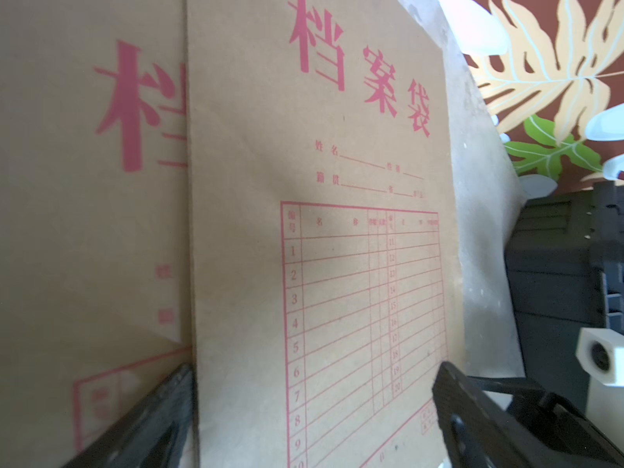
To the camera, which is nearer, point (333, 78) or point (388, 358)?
point (333, 78)

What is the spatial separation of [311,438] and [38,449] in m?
0.099

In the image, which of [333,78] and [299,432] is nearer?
[299,432]

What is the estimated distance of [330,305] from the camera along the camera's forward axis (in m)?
0.140

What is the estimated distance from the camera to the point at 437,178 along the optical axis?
236 mm

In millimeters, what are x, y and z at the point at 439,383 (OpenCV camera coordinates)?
(45, 50, 93)

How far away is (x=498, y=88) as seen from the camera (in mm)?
372

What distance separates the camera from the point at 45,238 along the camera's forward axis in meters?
0.077

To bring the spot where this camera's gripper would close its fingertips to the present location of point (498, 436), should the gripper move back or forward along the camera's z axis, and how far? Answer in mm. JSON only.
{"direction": "back", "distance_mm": 32}

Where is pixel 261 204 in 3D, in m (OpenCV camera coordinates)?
(-0.022, -0.012, 0.115)

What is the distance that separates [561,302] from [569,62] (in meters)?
0.287

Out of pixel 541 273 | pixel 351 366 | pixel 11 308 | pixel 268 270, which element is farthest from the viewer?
pixel 541 273

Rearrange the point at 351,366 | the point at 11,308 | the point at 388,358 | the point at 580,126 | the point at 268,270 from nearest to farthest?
the point at 11,308 < the point at 268,270 < the point at 351,366 < the point at 388,358 < the point at 580,126

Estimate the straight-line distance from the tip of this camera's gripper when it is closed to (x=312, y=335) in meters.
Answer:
0.035

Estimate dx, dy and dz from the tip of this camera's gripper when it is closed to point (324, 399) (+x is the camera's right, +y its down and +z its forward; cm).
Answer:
(0.4, 3.0, 3.9)

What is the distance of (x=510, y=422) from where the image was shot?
6.7 cm

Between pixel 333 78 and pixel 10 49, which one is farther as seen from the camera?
pixel 333 78

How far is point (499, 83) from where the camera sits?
36.5 centimetres

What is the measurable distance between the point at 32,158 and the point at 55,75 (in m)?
0.024

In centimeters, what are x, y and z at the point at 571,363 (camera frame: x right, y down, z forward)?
(37.2, 17.3, 36.6)

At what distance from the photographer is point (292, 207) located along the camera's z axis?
126 millimetres

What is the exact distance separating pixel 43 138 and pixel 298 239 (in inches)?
3.59

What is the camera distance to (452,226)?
25.1cm

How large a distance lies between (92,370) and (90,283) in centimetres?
2.5

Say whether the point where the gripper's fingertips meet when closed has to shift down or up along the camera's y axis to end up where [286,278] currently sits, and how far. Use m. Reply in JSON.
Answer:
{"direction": "up", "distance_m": 0.030}

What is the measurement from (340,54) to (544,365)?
0.516 metres

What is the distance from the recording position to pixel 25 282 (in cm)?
7.4
